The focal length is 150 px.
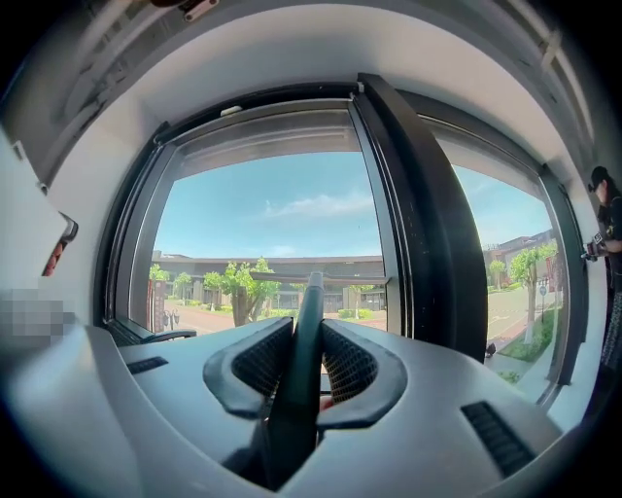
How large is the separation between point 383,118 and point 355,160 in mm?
127

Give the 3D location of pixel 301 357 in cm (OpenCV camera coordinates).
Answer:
(-0.4, 7.2, 8.2)

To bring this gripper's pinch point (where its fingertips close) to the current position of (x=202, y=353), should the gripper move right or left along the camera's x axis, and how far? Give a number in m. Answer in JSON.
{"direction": "left", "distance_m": 0.038}

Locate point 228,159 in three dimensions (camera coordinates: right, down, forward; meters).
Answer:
(-0.265, -0.293, 0.417)

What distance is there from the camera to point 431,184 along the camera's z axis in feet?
0.588

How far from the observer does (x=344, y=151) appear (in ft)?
1.174

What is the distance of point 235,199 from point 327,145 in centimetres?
30.0

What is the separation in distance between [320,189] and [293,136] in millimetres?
233

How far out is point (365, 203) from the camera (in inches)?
12.15

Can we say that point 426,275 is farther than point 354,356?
Yes

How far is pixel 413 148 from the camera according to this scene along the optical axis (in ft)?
0.666

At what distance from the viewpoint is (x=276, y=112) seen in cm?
42.4

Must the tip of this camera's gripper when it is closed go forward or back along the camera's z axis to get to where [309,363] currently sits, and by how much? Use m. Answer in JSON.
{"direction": "back", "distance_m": 0.028}

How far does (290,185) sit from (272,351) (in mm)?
350

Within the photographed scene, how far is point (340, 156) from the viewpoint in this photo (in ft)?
1.165

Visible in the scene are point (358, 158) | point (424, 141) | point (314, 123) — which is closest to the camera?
point (424, 141)

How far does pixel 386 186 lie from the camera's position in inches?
9.38

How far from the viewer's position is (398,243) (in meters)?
0.208

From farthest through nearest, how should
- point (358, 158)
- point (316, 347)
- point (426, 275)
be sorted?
1. point (358, 158)
2. point (426, 275)
3. point (316, 347)

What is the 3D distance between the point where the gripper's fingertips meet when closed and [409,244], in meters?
0.182

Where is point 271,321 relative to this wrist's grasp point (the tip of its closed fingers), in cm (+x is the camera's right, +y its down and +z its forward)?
(-1.8, 0.0, -1.2)

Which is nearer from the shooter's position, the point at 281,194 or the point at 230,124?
the point at 281,194

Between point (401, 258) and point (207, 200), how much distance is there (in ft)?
1.644

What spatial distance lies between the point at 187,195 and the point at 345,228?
514 millimetres

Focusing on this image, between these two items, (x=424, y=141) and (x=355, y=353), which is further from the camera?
(x=424, y=141)

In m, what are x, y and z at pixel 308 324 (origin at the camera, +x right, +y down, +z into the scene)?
(0.001, 0.060, 0.104)

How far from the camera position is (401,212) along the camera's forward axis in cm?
20.1
